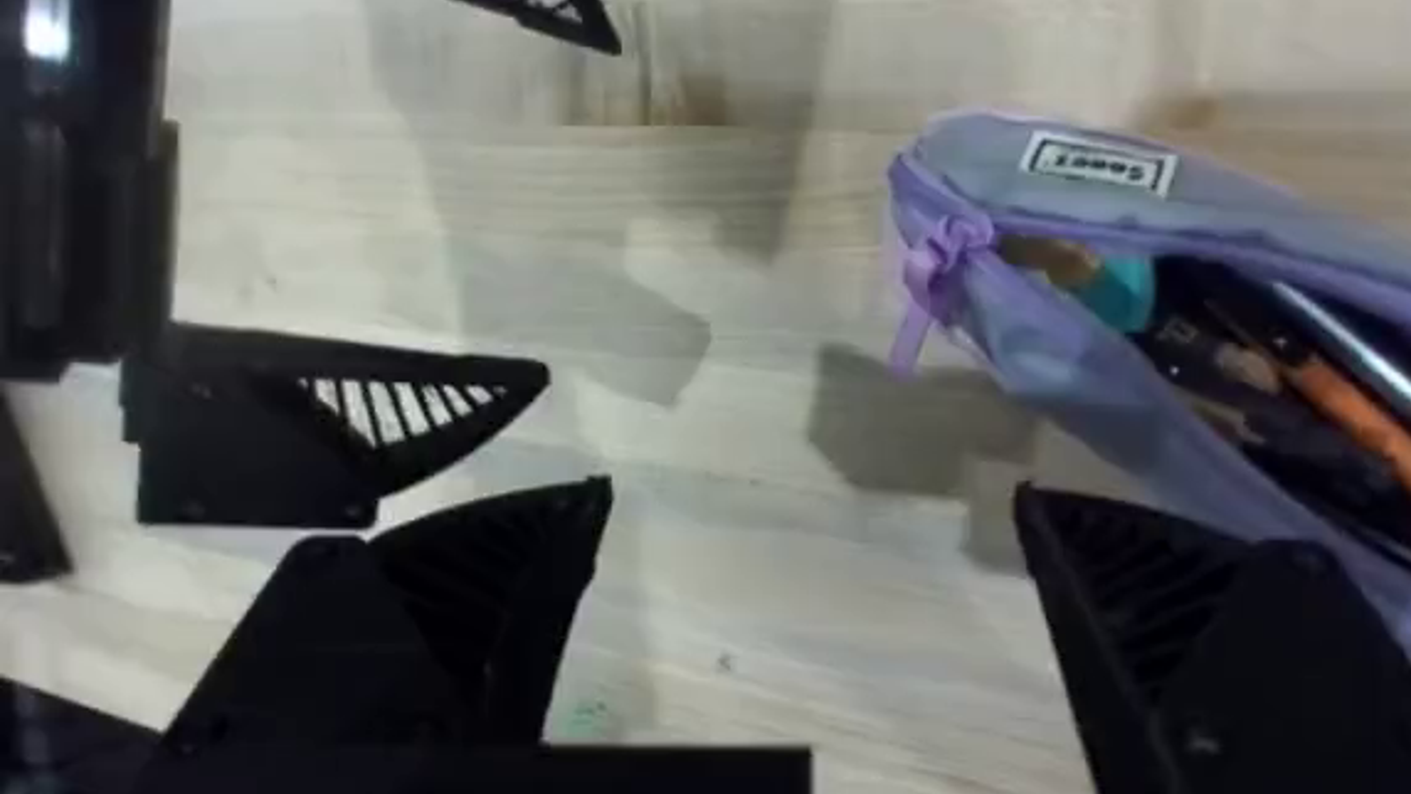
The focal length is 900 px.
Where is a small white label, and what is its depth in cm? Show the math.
Location: (1076, 159)
Opposite edges: (1026, 149), (1172, 175)
Span in the image = √((1172 - 1026)² + (175 - 149)²) = 148 px
True span ≈ 3.9 cm
Depth = focal length × true span / span in the image = 900 × 3.9 / 148 = 23.7 cm
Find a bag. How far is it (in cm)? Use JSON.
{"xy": [1000, 176], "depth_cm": 24.1}
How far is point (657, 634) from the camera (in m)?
0.401
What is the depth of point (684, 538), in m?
0.385
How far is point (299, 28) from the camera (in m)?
0.408
